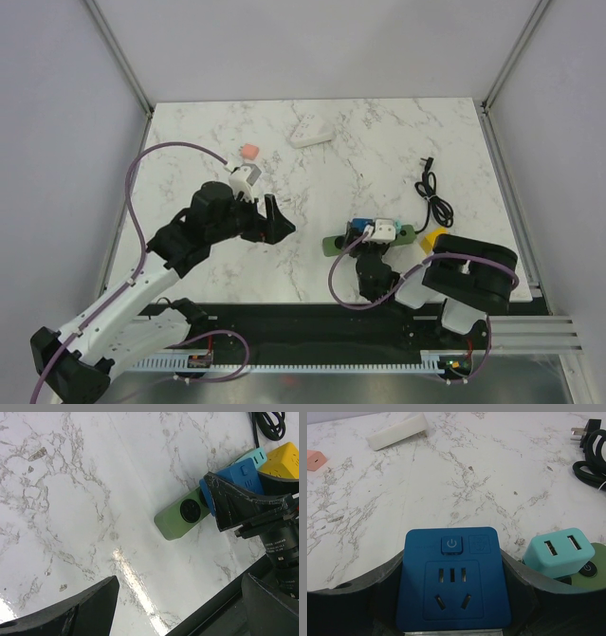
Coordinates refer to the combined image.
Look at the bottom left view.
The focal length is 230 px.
sideways offset the green power strip at (178, 519) vs gripper
Roughly is fine. Reply in plain English.
Seen from the wrist camera, the green power strip at (178, 519) is offset from the fingertips by 3 millimetres left.
Quick one: is the yellow block at (287, 461) leftward of the tool tip?
No
how far in front of the tool tip is the yellow block at (287, 461), along the approach
Roughly is fine. Reply in plain English.
The remaining forward travel before the fingers are even with the yellow block at (287, 461) is 331 millimetres.
find the forward offset of the green power strip at (178, 519) from the fingertips along the approach axis
Roughly is fine. Reply in plain English.
For the fingertips to be even with the green power strip at (178, 519), the arm must advance 173 millimetres.
